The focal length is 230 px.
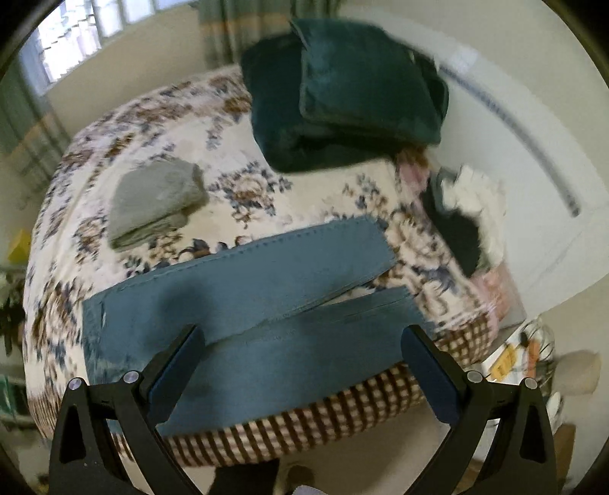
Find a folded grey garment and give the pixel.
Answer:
[156, 198]

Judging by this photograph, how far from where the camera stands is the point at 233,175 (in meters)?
0.555

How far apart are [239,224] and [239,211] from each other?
0.035 meters

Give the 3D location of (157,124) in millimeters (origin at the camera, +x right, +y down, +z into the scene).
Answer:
(-554, -505, 654)

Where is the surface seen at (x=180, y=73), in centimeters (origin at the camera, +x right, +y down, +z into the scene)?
(-74.1, -111.9, 94.2)

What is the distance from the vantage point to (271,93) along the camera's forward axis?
0.430 metres

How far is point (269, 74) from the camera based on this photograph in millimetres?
442

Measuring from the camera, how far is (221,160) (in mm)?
576

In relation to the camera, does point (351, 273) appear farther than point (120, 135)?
No

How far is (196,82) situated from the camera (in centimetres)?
78.5

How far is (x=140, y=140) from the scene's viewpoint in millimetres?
622

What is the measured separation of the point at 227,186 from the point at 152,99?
0.816 m

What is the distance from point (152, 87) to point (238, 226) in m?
1.338

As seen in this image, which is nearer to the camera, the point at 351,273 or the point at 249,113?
the point at 351,273

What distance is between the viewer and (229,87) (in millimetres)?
740

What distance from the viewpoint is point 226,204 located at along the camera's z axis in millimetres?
522

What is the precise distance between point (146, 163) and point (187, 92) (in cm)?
46.0
